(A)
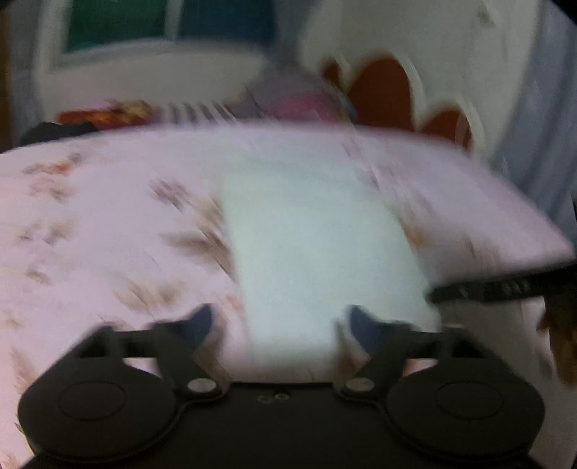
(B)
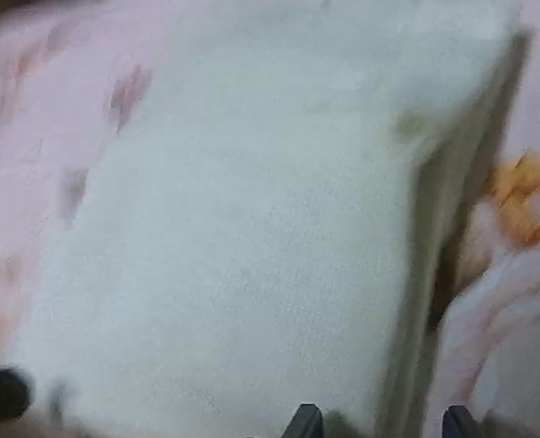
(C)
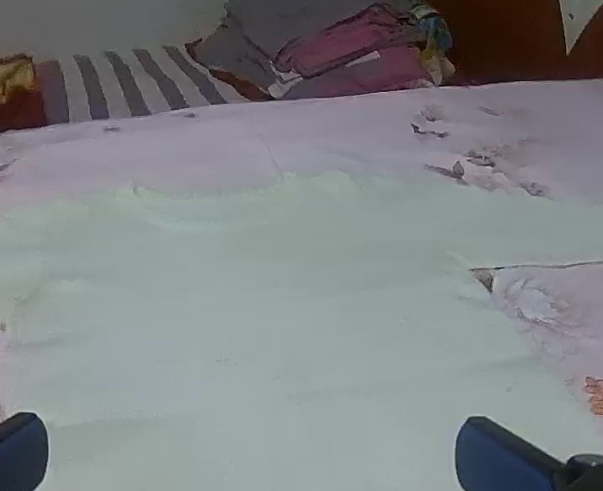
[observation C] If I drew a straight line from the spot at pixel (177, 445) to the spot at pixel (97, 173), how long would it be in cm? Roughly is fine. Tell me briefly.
The distance is about 35cm.

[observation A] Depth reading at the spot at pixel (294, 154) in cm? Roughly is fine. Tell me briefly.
Roughly 44cm.

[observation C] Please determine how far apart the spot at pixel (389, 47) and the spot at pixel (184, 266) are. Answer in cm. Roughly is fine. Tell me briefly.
I'd say 130cm.

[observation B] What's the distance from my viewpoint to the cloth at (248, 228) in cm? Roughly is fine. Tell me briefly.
Close to 20cm.

